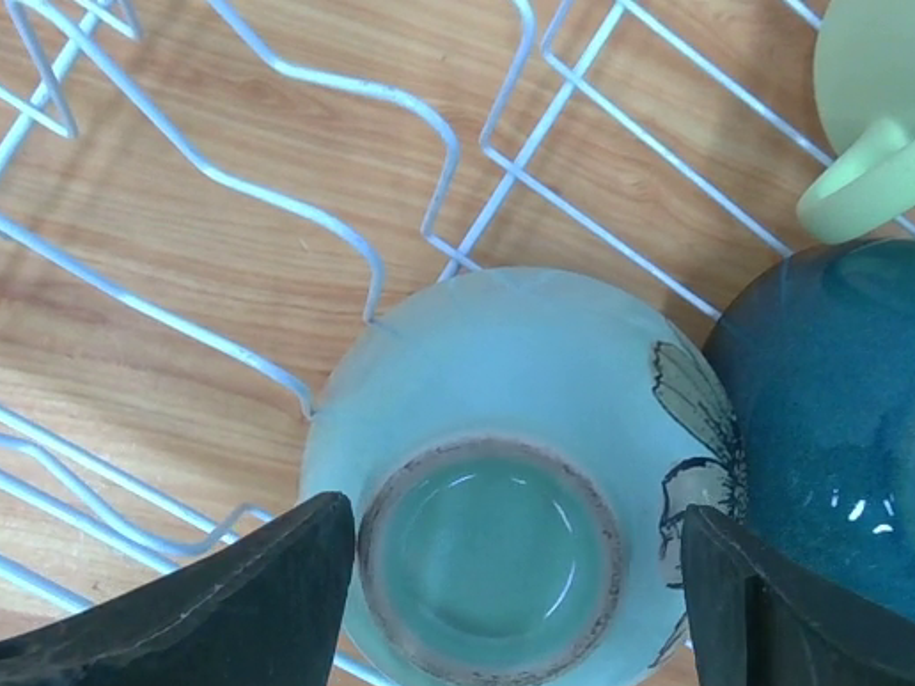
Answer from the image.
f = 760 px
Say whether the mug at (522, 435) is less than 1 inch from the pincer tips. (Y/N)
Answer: Y
